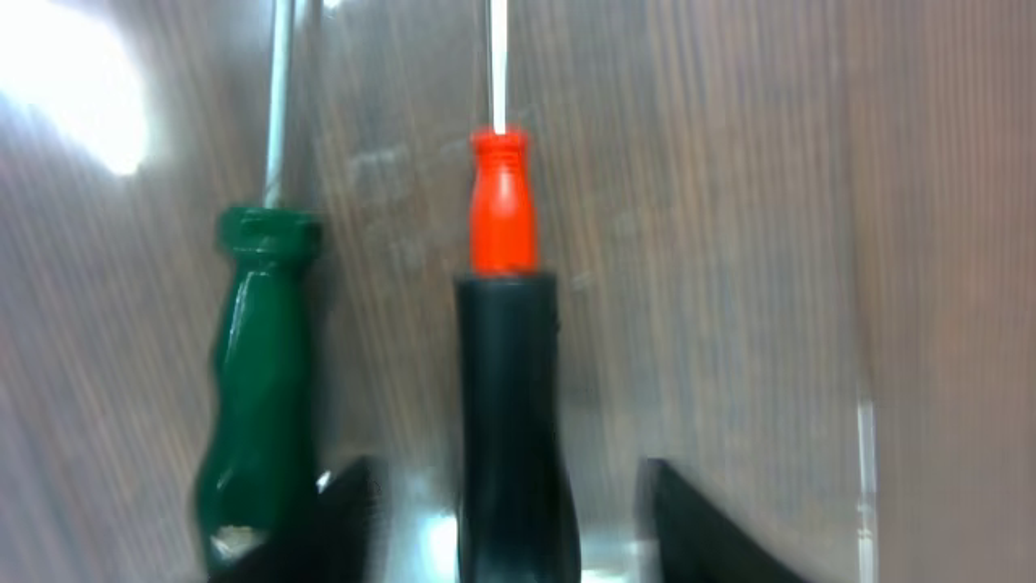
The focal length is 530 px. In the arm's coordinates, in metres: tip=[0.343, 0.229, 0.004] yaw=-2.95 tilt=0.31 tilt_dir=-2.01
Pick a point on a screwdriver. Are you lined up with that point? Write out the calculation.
Screwdriver: pixel (520, 535)
Where the gripper would land: (512, 482)
Offset right in the picture ~ -0.001 m
Offset up in the picture ~ -0.003 m
Picture right, in the arm's axes = (cos(yaw), sin(yaw)) = (cos(-2.95), sin(-2.95)) = (-0.982, -0.190)
Picture up, in the arm's axes = (-sin(yaw), cos(yaw)) = (0.190, -0.982)
Move = offset right * picture right + offset up * picture up = -0.001 * (-0.982, -0.190) + (-0.003) * (0.190, -0.982) = (0.000, 0.003) m
New position = tip + move = (0.343, 0.229) + (0.000, 0.003) = (0.343, 0.232) m
Length of the move = sqrt(0.000**2 + 0.003**2) = 0.003 m
Lined up (within 0.02 m)? 0.003 < 0.02, so yes
